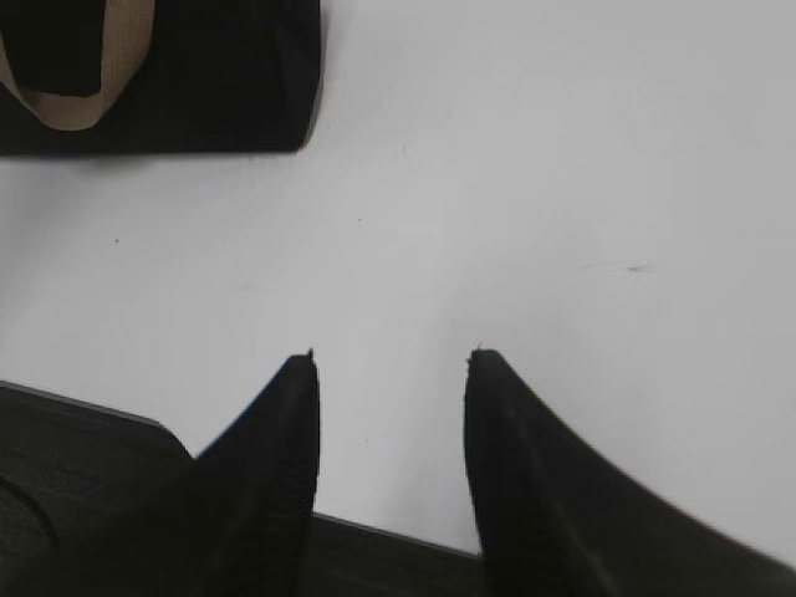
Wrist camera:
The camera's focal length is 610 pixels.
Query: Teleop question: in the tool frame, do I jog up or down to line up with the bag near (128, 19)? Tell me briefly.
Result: It's up.
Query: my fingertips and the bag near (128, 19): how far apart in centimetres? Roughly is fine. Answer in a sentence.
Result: The Euclidean distance from the gripper fingertips to the bag near (128, 19) is 30cm.
